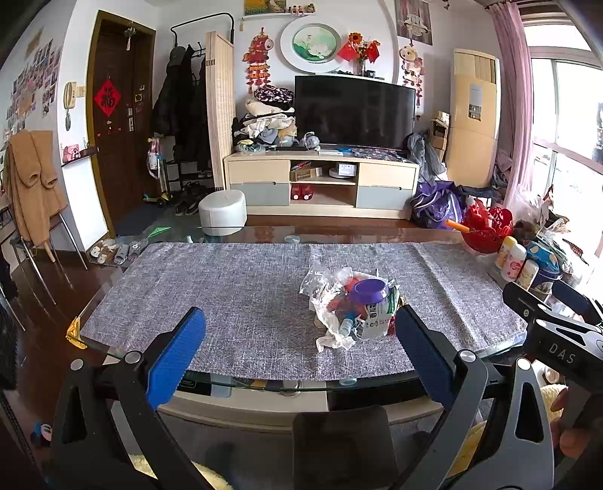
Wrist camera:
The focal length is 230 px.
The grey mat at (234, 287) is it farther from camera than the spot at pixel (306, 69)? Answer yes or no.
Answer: no
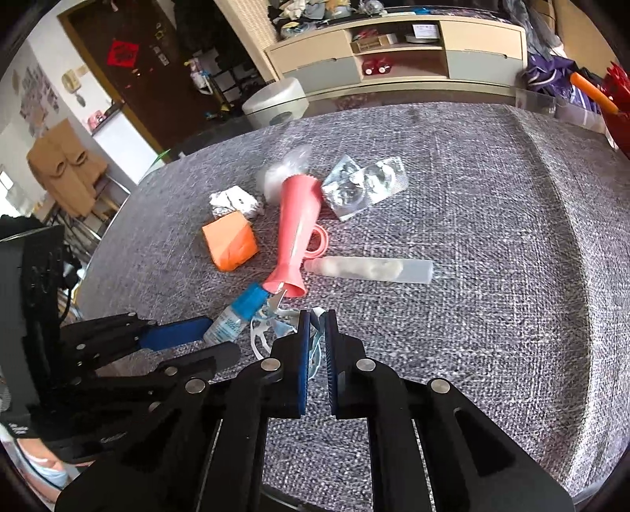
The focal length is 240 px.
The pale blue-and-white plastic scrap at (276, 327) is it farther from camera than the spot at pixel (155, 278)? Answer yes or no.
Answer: no
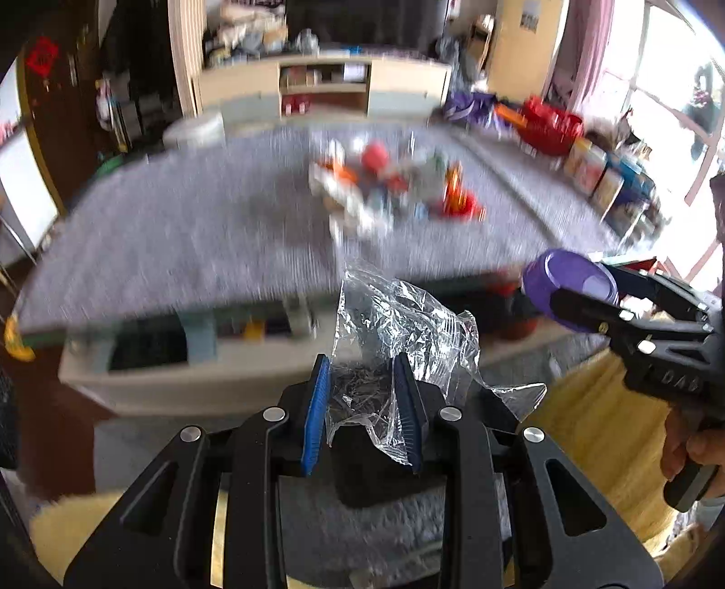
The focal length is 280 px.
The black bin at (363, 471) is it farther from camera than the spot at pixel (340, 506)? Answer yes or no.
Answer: no
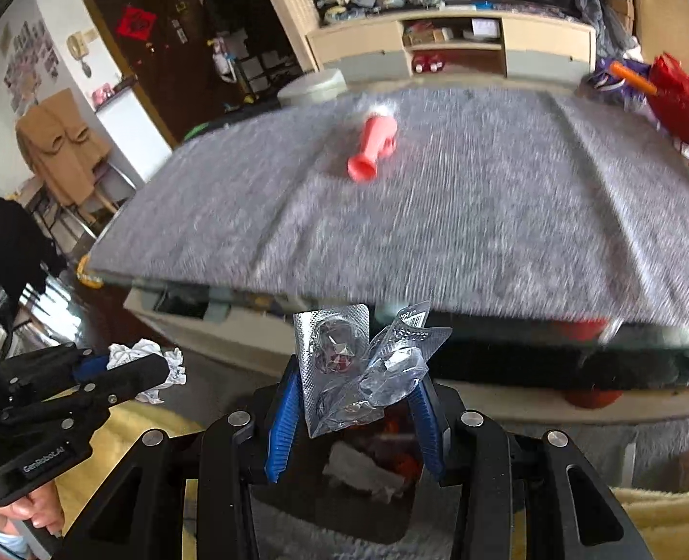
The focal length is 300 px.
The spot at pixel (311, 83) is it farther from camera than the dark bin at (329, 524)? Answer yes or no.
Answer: yes
